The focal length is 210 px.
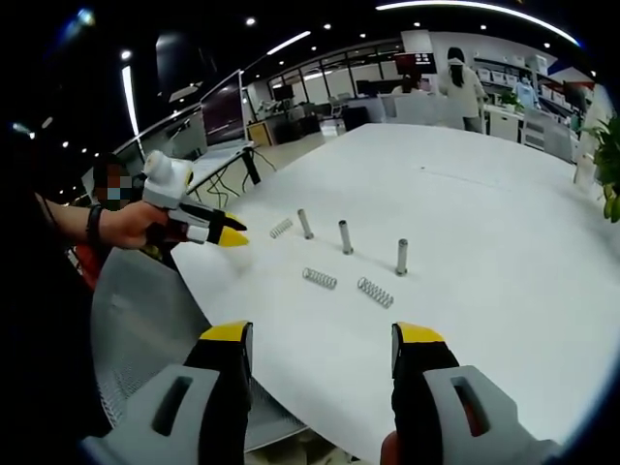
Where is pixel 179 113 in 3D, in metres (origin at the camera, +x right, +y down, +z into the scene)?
(-4.081, -3.637, 4.212)

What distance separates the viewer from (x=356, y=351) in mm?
201

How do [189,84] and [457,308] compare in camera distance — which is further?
[189,84]

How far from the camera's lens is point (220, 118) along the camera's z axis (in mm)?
568

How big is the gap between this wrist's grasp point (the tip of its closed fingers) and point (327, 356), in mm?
108

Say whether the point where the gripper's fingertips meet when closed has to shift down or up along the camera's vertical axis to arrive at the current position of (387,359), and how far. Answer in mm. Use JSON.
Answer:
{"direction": "down", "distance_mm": 70}

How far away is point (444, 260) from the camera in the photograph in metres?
0.259

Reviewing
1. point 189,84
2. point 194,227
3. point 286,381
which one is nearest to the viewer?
point 286,381

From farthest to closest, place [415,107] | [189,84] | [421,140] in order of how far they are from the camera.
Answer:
[189,84]
[415,107]
[421,140]

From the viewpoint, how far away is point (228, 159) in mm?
510

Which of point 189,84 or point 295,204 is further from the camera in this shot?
point 189,84

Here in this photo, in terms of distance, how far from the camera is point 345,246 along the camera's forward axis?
314 millimetres

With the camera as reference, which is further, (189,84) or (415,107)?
(189,84)

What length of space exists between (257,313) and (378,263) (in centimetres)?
19.2

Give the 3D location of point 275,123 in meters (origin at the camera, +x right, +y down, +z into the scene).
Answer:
(-1.068, -2.863, 4.542)

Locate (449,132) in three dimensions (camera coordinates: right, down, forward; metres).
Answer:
(0.620, -0.496, 0.733)

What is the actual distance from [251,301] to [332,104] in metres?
5.813

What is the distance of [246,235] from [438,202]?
0.416m

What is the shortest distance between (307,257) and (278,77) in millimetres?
6635

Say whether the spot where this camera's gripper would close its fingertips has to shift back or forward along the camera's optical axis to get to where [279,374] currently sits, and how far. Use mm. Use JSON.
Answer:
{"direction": "forward", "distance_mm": 72}

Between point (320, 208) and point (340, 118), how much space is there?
521.6 centimetres

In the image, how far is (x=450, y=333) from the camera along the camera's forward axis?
179 millimetres

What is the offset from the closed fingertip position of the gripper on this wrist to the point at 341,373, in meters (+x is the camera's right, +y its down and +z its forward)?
(0.021, 0.085, 0.059)

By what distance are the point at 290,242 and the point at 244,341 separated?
30.1 centimetres

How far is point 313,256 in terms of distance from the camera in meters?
0.337

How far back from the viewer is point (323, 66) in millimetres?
4418

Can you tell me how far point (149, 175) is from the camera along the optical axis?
0.198 meters
